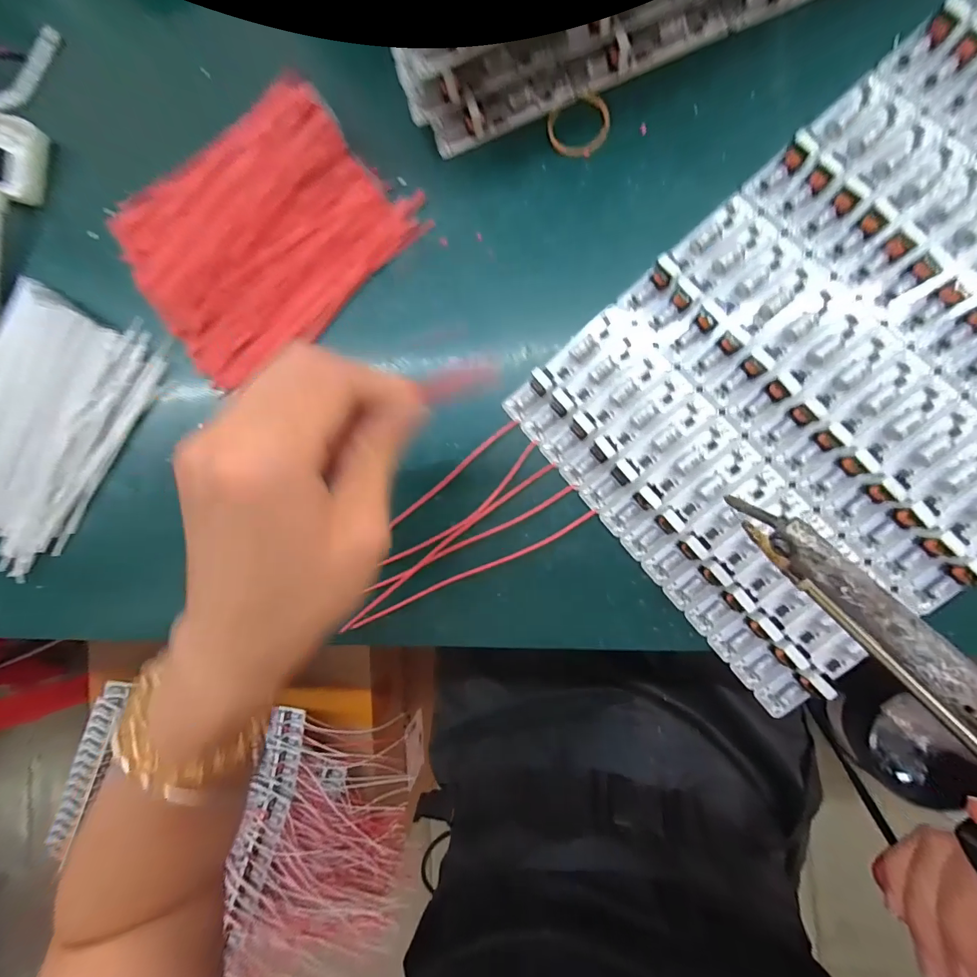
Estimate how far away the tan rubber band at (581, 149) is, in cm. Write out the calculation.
Edges: (585, 95), (585, 159)
Real size ≈ 3.3 cm
Size in the image = 159 - 95 = 64 px
Focal length ≈ 420 px
Depth = focal length * real size / size in the image = 420 * 3.3 / 64 = 21.7 cm
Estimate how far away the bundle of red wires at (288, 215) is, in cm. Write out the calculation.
Edges: (197, 370), (422, 192)
Real size ≈ 16.3 cm
Size in the image = sqrt((422 - 197)^2 + (370 - 192)^2) = 287 px
Depth = focal length * real size / size in the image = 420 * 16.3 / 287 = 23.9 cm
